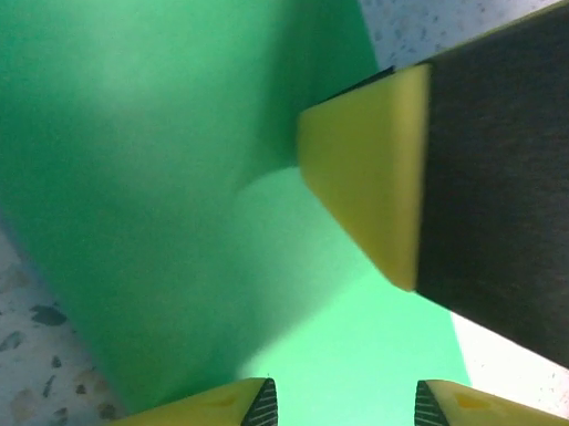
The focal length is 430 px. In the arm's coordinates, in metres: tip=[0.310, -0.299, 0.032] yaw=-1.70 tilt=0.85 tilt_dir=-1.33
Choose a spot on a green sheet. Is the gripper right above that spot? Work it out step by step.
Green sheet: pixel (146, 97)
Where the gripper would land: (286, 368)
Gap right in the image: about -0.030 m
Gap up in the image: about 0.062 m
Image right, in the arm's axes = (cos(yaw), sin(yaw)) = (cos(-1.70), sin(-1.70)) = (-0.129, -0.992)
Image up, in the arm's axes = (-sin(yaw), cos(yaw)) = (0.992, -0.129)
Move = gap right * image right + gap up * image up = -0.030 * (-0.129, -0.992) + 0.062 * (0.992, -0.129) = (0.065, 0.022) m
New position = tip + move = (0.310, -0.299) + (0.065, 0.022) = (0.375, -0.277) m
Distance to move = sqrt(0.065^2 + 0.022^2) = 0.069 m
Lined up (within 0.02 m)? 0.069 >= 0.02, so no
